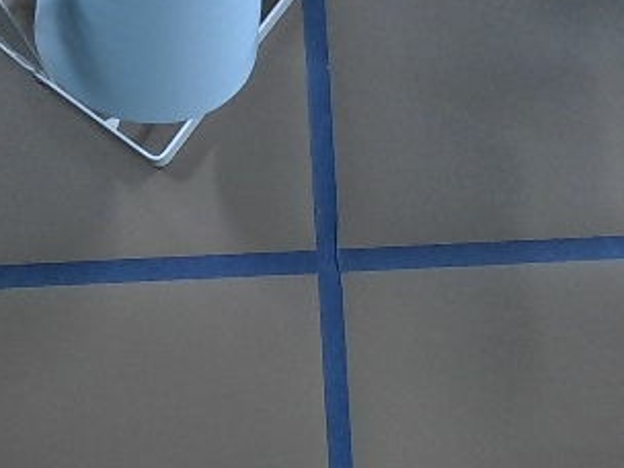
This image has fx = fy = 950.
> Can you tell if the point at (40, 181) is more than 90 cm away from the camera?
No
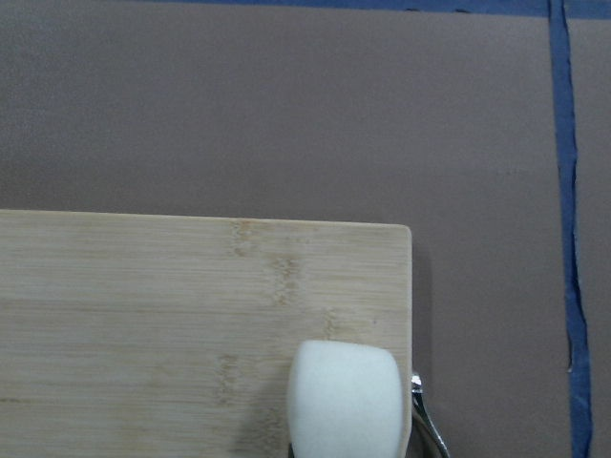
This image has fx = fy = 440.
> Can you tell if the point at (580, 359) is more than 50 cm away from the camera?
No
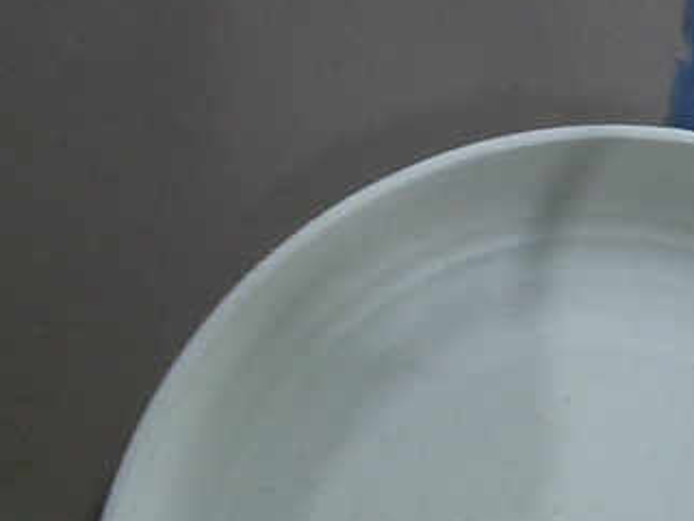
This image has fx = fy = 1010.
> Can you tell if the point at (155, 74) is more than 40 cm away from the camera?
No
